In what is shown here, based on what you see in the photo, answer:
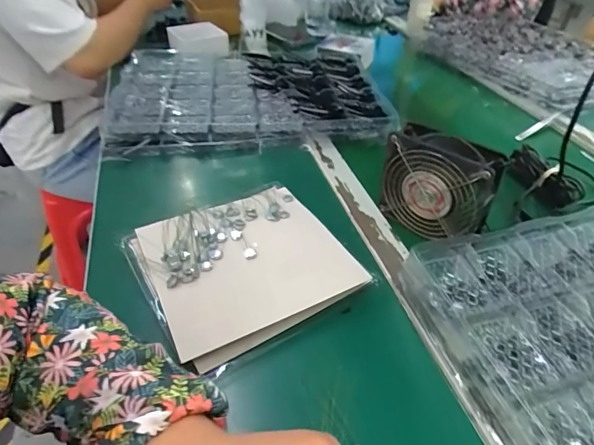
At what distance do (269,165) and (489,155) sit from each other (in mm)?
327

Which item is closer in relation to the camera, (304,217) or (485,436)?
(485,436)

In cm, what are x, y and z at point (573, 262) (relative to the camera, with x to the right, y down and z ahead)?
(28.1, 4.1, 41.6)

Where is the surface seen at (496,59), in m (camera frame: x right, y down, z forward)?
(0.425, -0.347, 0.873)

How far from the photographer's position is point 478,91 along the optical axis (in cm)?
89.1

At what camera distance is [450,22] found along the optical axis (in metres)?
1.12

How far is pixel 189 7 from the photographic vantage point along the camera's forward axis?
1136 millimetres

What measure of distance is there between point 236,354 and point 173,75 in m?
0.62

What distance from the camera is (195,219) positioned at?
47.4cm

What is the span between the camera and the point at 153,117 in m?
0.66

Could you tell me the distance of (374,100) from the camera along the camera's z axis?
693mm

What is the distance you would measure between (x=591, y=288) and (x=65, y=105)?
109.8 centimetres

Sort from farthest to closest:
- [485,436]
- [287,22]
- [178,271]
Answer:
[287,22] → [178,271] → [485,436]

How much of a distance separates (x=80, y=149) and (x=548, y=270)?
1008mm

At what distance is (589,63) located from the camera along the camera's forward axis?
35.07 inches

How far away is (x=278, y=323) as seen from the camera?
1.207 feet

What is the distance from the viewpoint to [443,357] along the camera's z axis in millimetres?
367

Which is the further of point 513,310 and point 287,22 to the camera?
point 287,22

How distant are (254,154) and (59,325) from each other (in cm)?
40.2

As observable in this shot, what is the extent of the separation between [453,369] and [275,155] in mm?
398

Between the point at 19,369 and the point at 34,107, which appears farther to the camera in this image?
the point at 34,107

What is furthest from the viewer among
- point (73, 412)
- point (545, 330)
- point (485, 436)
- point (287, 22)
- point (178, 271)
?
point (287, 22)

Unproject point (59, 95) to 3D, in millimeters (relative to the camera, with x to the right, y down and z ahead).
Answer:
(-562, -302, 972)
